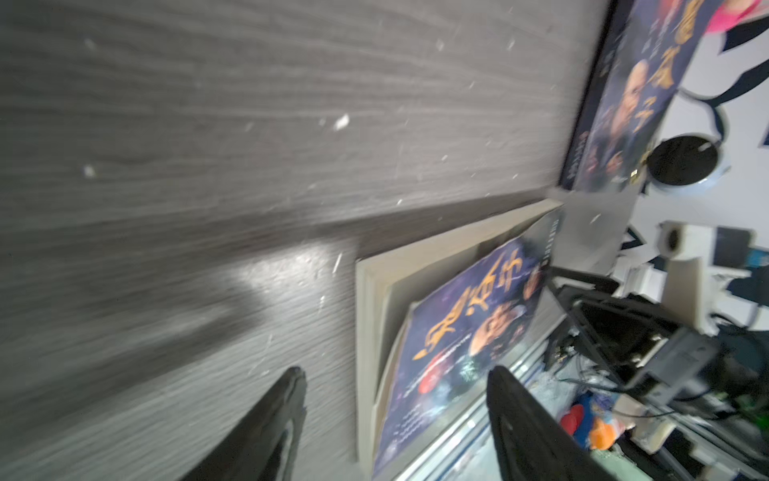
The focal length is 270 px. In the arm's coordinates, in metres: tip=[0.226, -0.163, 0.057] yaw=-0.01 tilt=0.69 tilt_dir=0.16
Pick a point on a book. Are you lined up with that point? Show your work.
Book: at (457, 284)
Spot straight below the gripper: (327, 314)
Gap right in the picture ≈ 0.059 m
Gap up in the picture ≈ 0.007 m
Picture right, in the arm's axes = (cos(yaw), sin(yaw)) = (cos(-0.01), sin(-0.01)) = (1.000, -0.010)
Picture up, in the arm's axes = (-sin(yaw), cos(yaw)) = (0.010, 1.000)
Move = gap right · picture right + gap up · picture up = 0.059 · (1.000, -0.010) + 0.007 · (0.010, 1.000) = (0.059, 0.006) m
New position = tip + move = (0.226, -0.163) + (0.059, 0.006) = (0.285, -0.157) m
Length of the move = √(0.059² + 0.006²) = 0.059 m
Lined up (within 0.02 m)? 0.059 ≥ 0.02, so no
